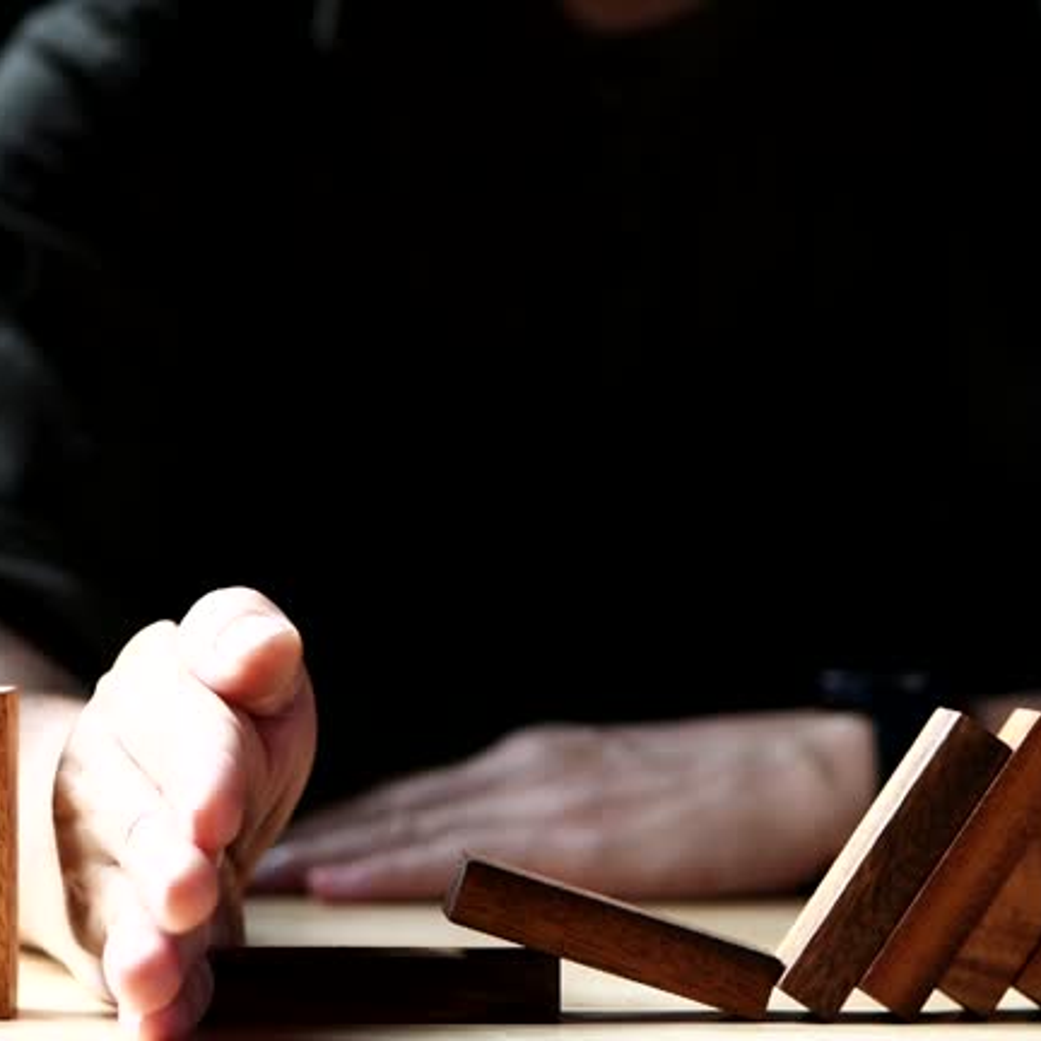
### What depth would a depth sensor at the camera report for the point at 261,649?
The point at 261,649 sits about 68.9 cm away.

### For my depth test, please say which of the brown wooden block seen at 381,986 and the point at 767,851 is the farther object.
The farther one is the point at 767,851.

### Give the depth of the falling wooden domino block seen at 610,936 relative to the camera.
I'd say 70.6 cm.

